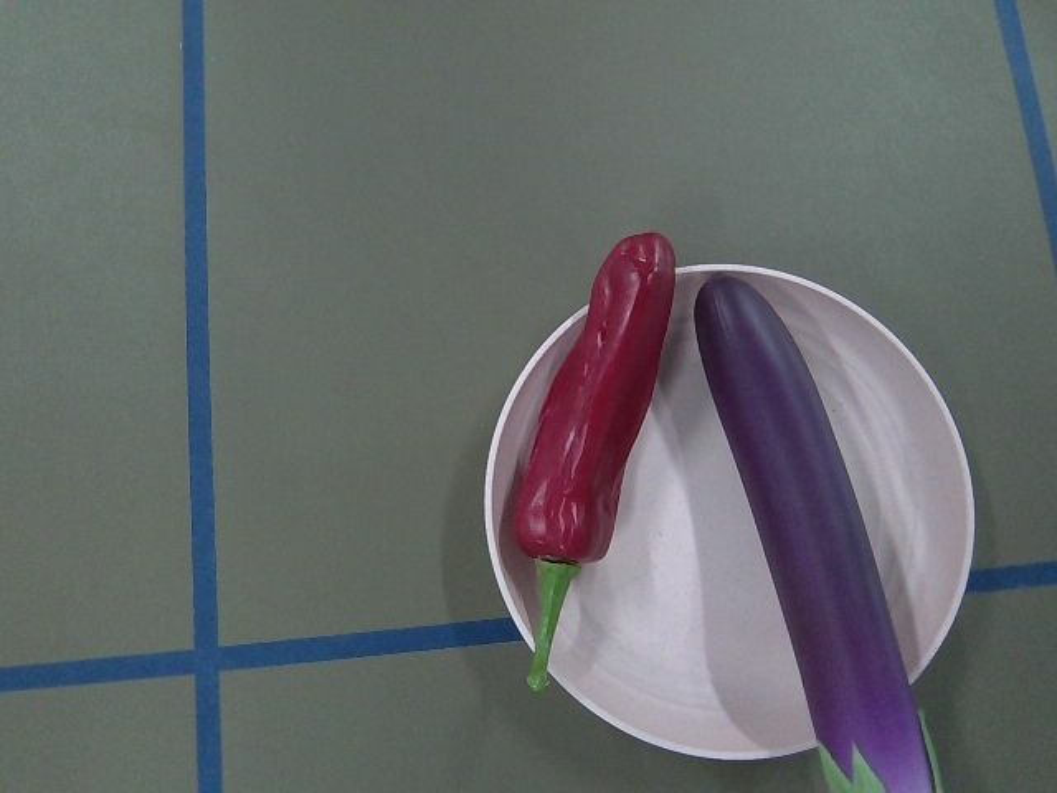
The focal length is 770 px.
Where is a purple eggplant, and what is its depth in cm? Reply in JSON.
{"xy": [768, 403], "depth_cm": 30.1}
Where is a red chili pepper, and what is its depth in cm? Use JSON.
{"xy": [600, 395], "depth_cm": 29.9}
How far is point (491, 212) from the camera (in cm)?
35.5
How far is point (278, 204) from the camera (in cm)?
35.4
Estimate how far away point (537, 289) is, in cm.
34.9
